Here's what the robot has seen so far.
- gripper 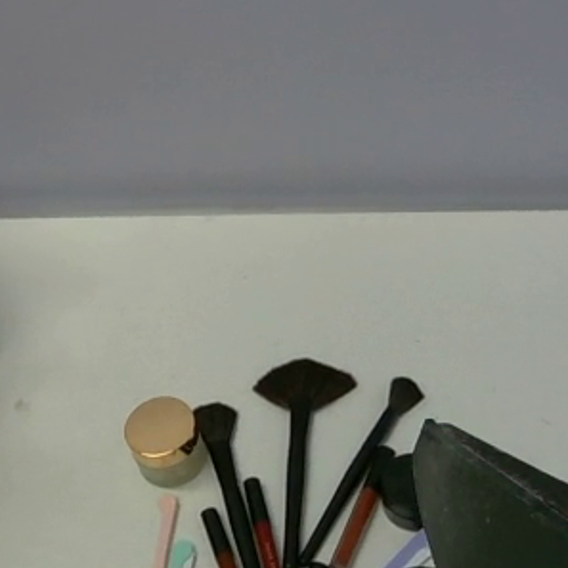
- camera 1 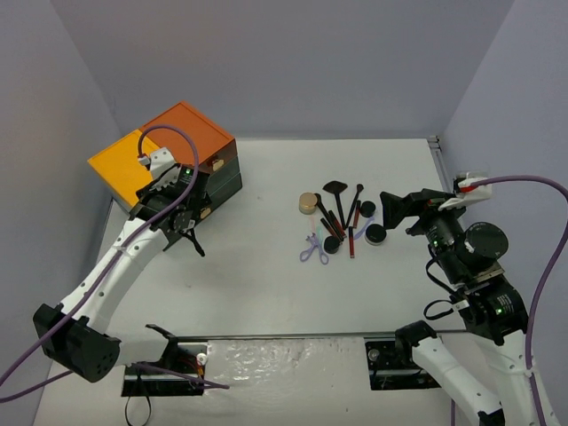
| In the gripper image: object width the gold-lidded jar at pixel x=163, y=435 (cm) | 5.2 |
